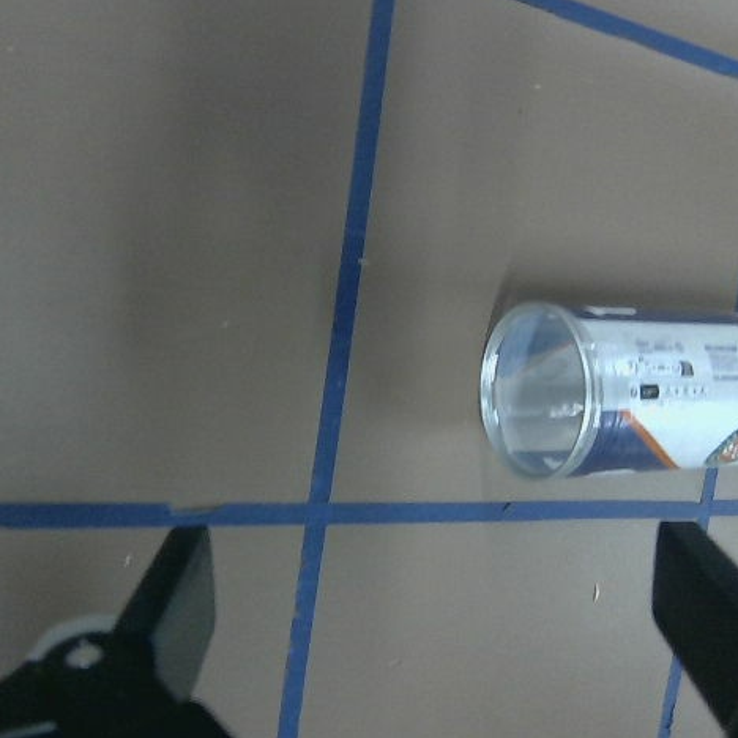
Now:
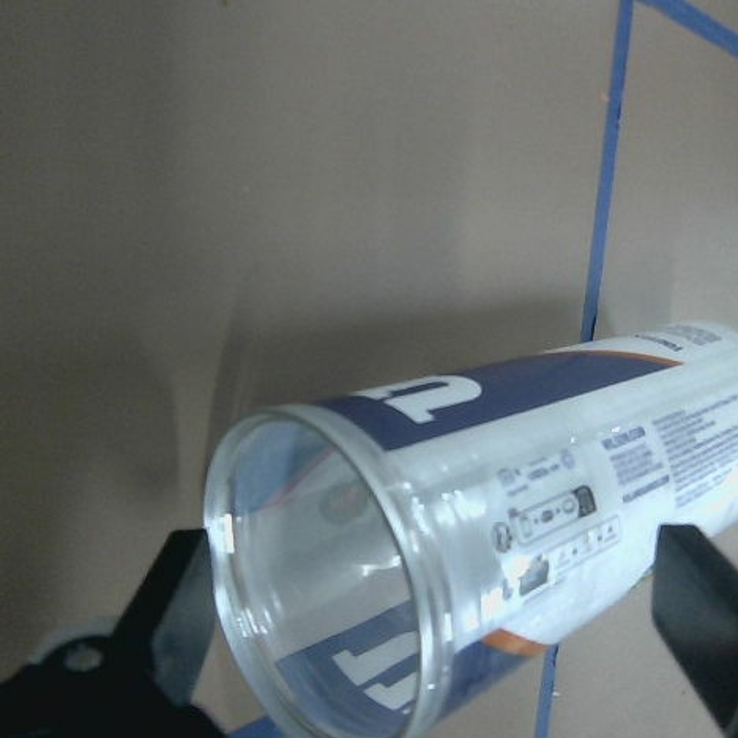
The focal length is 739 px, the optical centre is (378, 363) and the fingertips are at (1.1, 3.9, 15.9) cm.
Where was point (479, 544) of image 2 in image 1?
[620, 367]
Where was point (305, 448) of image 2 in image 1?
[541, 331]
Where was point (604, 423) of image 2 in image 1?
[709, 338]
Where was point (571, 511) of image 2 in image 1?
[677, 371]
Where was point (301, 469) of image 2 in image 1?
[537, 344]
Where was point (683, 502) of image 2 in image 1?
out of view
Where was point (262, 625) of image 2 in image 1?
[502, 418]
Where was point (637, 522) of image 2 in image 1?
[723, 394]
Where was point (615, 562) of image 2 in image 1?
[704, 409]
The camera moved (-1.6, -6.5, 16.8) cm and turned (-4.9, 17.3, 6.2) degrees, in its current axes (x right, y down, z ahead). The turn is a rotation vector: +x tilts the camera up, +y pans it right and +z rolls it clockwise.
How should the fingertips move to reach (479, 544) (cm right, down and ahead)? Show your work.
Same point in image 1: (620, 367)
Lens distortion: small
Corrected for the turn = (620, 367) rotated by (4.9, -17.3, -6.2) degrees = (385, 291)
Disparity in y = 291 - 544 = -253 px
Pixels from centre = 291 - 363 = -72 px
Depth = (focal length × move down - pixels from centre × move ahead) / disparity = (739 × (-6.5) - (-72) × 16.8) / (-253) = (-4803.5 - (-1209.6)) / (-253) = -3593.9 / (-253) = 14.2 cm
Right of the camera = (x - centre x) × depth / focal length = (479 - 378) × 14.2 / 739 = 1.9 cm
Down from the camera = (y - centre y) × depth / focal length = (544 - 363) × 14.2 / 739 = 3.5 cm
From the fingertips = (right, down, depth) - fingertips = (1.9, 3.5, 14.2) - (1.1, 3.9, 15.9) = (0.8, -0.4, -1.7) cm
Between the fingers? yes
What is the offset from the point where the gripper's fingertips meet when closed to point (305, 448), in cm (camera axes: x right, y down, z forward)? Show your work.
Same point in image 1: (541, 331)
Lens distortion: small
Corrected for the turn = (541, 331) rotated by (4.9, -17.3, -6.2) degrees = (308, 263)
Disparity in y = 263 - 448 = -185 px
Pixels from centre = 263 - 363 = -100 px
Depth = (focal length × move down - pixels from centre × move ahead) / disparity = (739 × (-6.5) - (-100) × 16.8) / (-185) = (-4803.5 - (-1680)) / (-185) = -3123.5 / (-185) = 16.9 cm
Right of the camera = (x - centre x) × depth / focal length = (305 - 378) × 16.9 / 739 = -1.7 cm
Down from the camera = (y - centre y) × depth / focal length = (448 - 363) × 16.9 / 739 = 1.9 cm
From the fingertips = (right, down, depth) - fingertips = (-1.7, 1.9, 16.9) - (1.1, 3.9, 15.9) = (-2.8, -2.0, 1.0) cm
Between the fingers? maybe
